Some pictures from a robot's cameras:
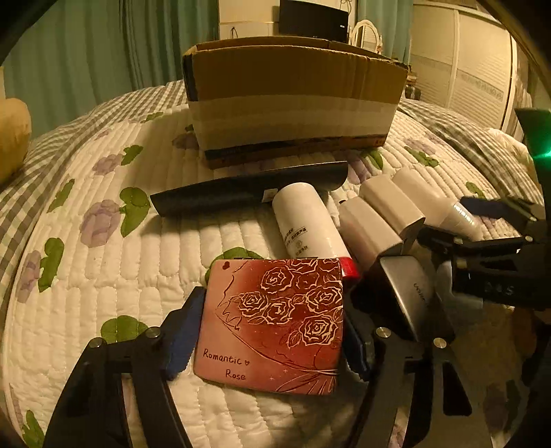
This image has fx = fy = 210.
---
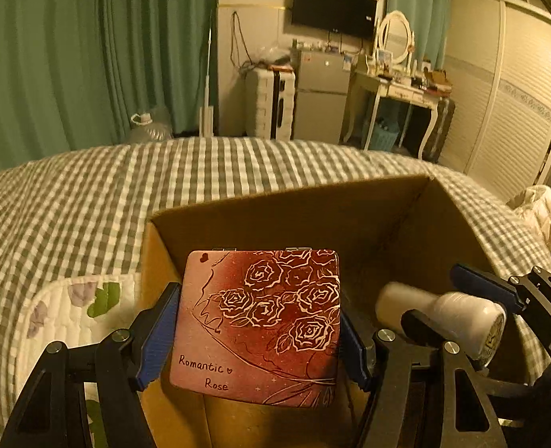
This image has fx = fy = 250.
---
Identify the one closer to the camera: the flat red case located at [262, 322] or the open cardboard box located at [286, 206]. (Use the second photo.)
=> flat red case
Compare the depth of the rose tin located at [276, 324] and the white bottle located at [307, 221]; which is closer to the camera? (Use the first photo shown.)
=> rose tin
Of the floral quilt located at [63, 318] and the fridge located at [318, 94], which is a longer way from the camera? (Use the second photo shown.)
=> fridge
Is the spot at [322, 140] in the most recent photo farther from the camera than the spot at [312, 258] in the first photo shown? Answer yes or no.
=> Yes
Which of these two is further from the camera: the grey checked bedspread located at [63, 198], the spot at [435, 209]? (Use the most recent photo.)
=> grey checked bedspread located at [63, 198]
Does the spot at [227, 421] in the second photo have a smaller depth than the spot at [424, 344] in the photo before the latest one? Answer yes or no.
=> No
